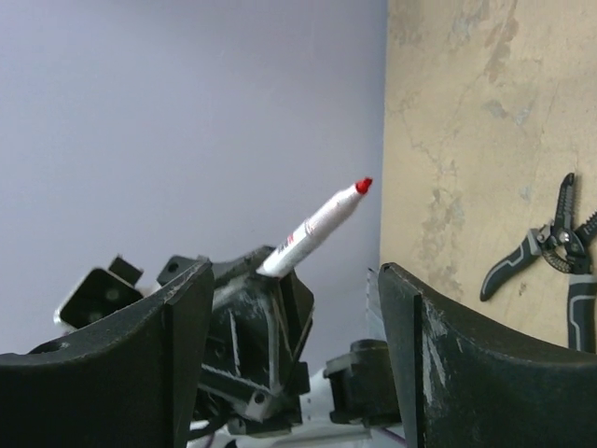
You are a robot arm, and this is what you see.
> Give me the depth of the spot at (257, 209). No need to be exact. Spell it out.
Six hundred eighty-one millimetres
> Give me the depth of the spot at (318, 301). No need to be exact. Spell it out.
Seven hundred thirty-one millimetres
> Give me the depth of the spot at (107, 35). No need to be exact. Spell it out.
Six hundred eleven millimetres
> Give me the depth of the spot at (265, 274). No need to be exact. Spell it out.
One hundred seventy-one millimetres
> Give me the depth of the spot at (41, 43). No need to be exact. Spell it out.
Five hundred ninety-eight millimetres
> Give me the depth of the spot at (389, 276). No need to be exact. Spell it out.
One hundred thirty-three millimetres
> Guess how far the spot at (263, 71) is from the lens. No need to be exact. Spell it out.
Six hundred fifty-two millimetres
